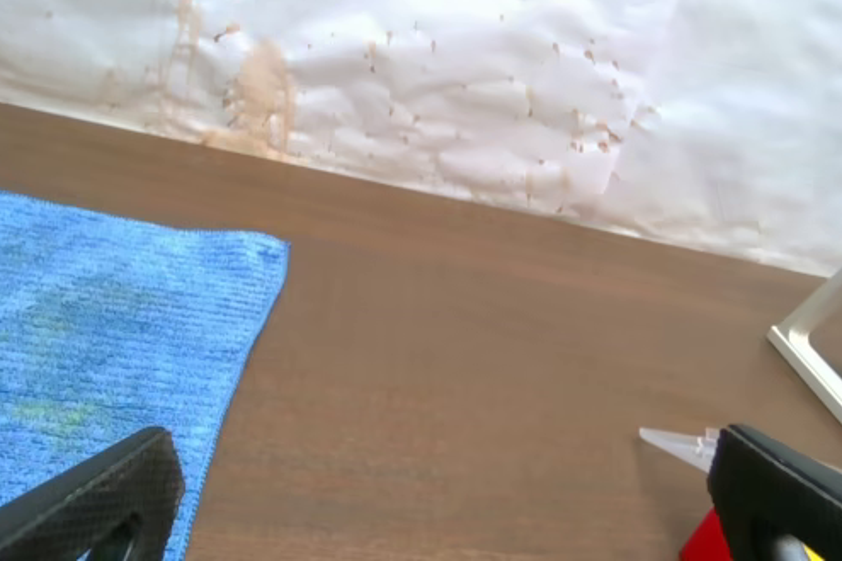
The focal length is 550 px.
* **the cloth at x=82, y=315 side relative to gripper (left/right):** left
* **remaining gripper advance to the cloth:** 19.0 cm
